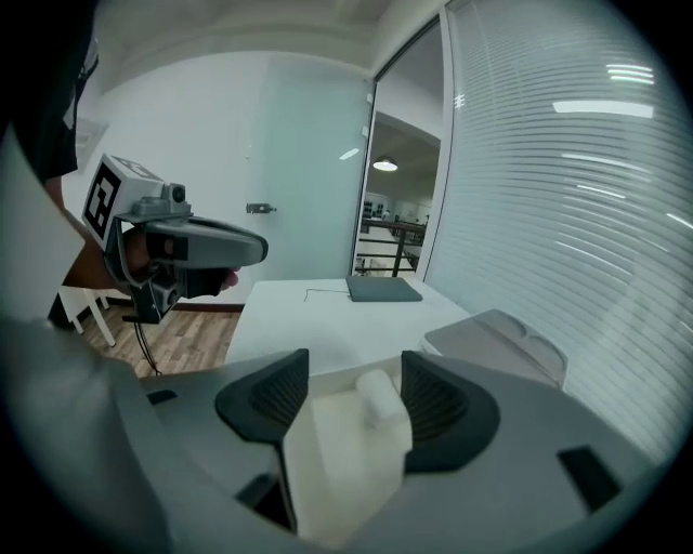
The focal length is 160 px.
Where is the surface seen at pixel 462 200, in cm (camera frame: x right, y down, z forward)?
(37.1, -24.3, 45.0)

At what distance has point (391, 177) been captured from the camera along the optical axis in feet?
8.804

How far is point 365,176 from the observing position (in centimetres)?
125.2

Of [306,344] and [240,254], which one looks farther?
[306,344]

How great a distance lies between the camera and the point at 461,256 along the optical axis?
476 millimetres

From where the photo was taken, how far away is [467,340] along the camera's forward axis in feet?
0.672

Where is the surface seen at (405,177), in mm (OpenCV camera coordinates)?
(1031, -1806, 2721)

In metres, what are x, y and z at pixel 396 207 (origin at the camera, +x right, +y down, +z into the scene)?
(0.877, -1.269, 2.901)

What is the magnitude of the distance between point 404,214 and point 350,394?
10.724 ft

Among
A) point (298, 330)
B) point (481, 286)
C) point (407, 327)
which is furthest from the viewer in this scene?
point (481, 286)

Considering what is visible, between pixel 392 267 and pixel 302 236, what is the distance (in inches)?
53.03

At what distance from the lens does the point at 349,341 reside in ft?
0.950

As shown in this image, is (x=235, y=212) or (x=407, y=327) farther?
(x=235, y=212)

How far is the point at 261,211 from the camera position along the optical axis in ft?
3.441

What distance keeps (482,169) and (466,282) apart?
36.2cm

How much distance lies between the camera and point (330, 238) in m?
1.367

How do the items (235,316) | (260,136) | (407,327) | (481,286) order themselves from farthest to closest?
(235,316)
(260,136)
(481,286)
(407,327)

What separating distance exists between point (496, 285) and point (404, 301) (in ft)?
0.885

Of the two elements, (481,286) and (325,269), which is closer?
(481,286)

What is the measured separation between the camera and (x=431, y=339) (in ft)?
0.688

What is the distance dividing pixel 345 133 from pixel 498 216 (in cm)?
126.8

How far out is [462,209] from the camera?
0.456m

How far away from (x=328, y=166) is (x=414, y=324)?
1261mm
